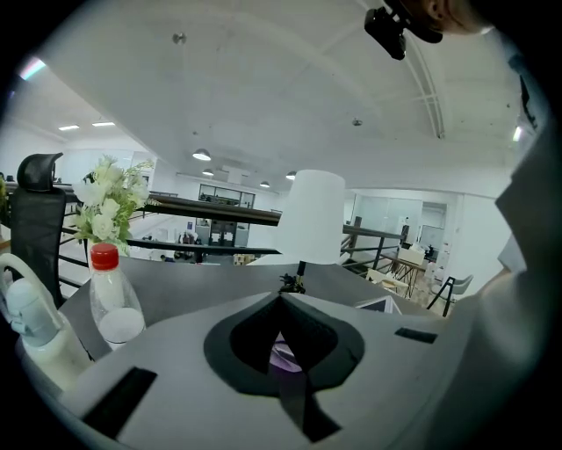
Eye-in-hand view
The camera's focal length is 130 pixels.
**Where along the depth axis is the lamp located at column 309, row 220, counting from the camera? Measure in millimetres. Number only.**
237

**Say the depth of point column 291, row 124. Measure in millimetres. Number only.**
3090

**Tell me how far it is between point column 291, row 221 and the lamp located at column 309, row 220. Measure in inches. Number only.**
1.3

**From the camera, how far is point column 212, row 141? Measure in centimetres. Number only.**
391.4

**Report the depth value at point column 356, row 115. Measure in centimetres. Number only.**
224.4

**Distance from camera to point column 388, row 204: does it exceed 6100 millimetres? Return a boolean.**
false

